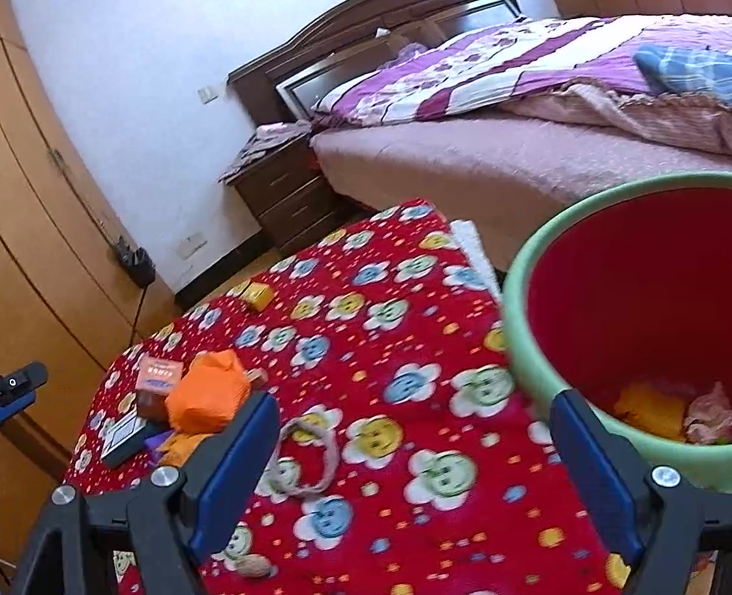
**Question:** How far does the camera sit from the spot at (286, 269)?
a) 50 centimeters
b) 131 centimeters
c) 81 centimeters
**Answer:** a)

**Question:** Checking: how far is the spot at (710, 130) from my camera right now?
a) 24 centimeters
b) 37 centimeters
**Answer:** b)

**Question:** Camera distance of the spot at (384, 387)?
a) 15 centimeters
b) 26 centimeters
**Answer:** b)

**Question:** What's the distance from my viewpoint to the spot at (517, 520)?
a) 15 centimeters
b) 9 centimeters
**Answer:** a)

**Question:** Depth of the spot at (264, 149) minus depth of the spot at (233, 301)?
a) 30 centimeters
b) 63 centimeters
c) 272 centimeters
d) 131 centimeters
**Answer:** d)

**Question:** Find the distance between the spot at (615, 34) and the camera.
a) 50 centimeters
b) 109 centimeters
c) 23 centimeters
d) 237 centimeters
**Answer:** b)

